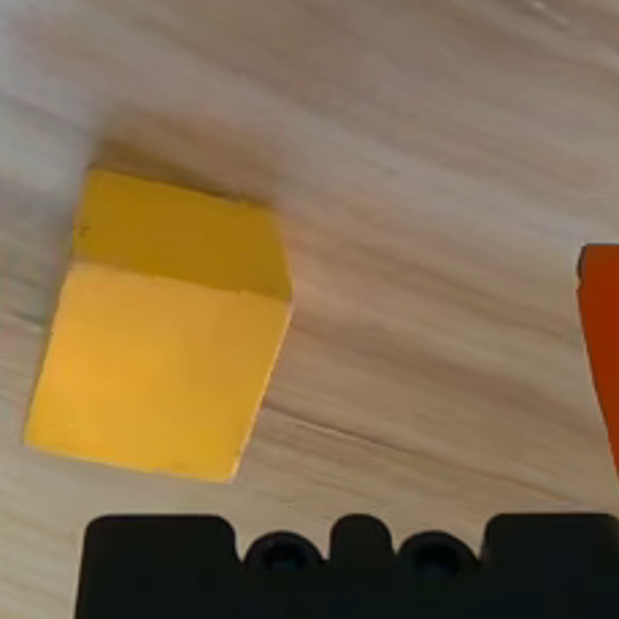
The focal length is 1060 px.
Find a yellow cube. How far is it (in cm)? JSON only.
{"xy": [171, 317], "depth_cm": 17.6}
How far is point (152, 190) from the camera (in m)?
0.21
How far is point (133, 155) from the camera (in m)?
0.21
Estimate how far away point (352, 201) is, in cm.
21.4
